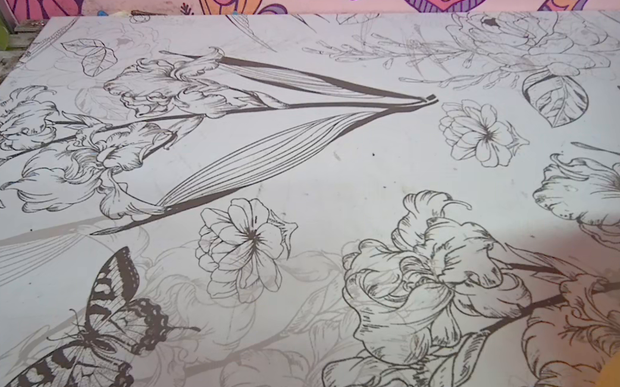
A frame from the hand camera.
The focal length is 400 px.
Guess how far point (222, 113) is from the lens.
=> 11.6 in
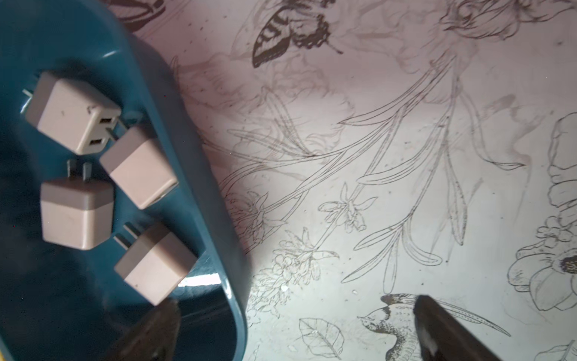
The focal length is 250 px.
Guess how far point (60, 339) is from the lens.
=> 8.2 in
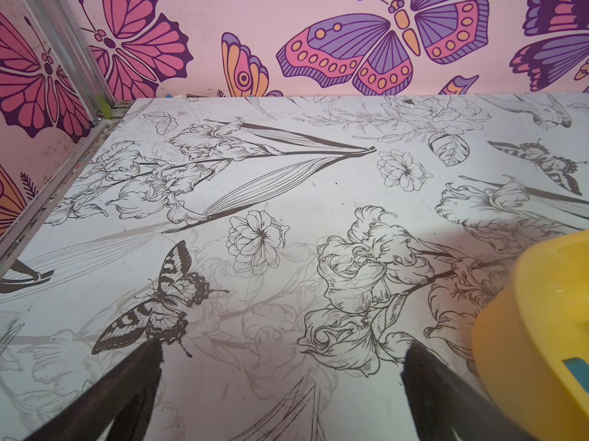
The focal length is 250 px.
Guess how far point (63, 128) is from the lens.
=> 13.7 in
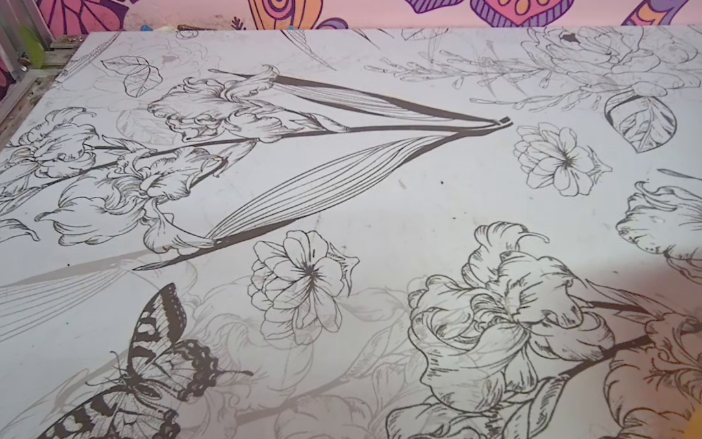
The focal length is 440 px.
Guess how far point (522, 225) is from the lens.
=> 9.4 in
